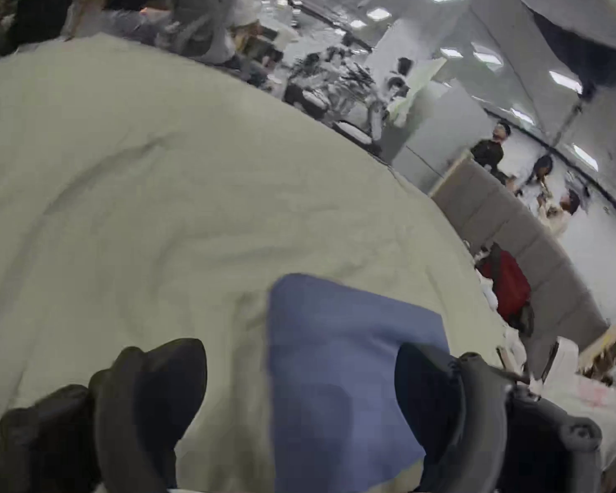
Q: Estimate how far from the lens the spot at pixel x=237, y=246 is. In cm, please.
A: Around 22.6cm
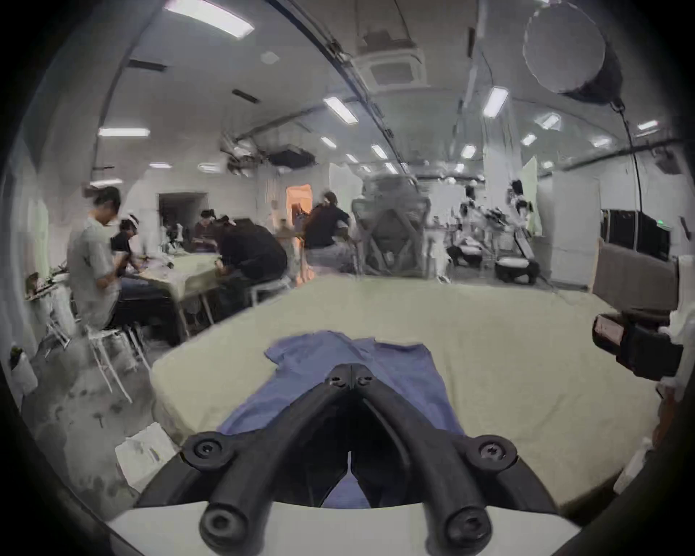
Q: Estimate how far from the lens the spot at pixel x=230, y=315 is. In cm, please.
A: Around 140.3cm
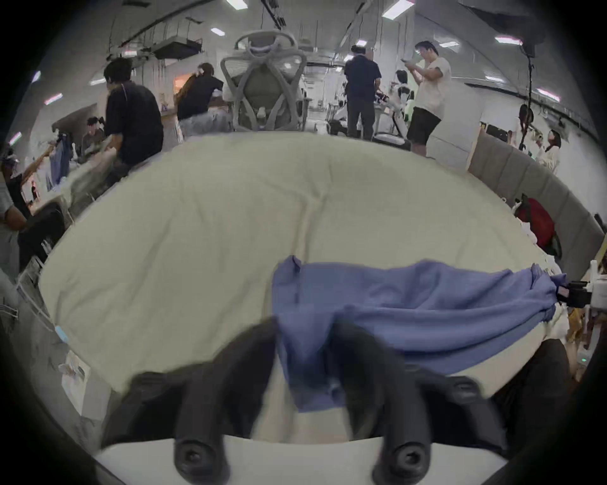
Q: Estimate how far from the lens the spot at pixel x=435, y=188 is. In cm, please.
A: Around 49.8cm
